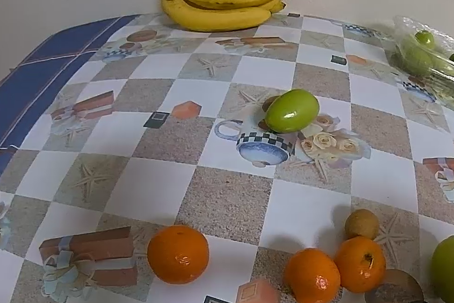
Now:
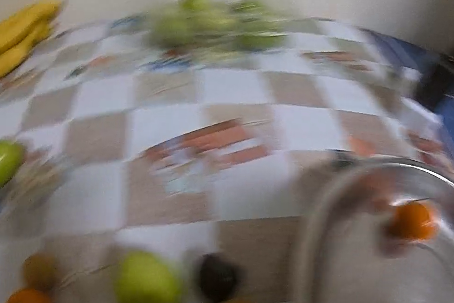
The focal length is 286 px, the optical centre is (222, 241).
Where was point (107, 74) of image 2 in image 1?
[370, 75]
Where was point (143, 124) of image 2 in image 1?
[418, 135]
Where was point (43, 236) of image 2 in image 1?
[352, 195]
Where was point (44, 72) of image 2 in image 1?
[297, 45]
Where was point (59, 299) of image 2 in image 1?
hidden
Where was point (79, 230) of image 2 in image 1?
[386, 202]
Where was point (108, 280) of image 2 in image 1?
[413, 252]
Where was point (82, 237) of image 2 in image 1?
[390, 209]
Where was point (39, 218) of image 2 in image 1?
[345, 178]
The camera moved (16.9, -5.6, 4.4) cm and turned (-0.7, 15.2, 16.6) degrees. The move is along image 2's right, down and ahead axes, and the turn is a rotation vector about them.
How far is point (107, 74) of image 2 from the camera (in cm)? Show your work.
Match in image 1: (370, 75)
Lens distortion: too large to triangulate
Depth ≈ 26.2 cm
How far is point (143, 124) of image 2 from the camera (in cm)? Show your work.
Match in image 1: (418, 135)
Lens distortion: too large to triangulate
Depth ≈ 23.2 cm
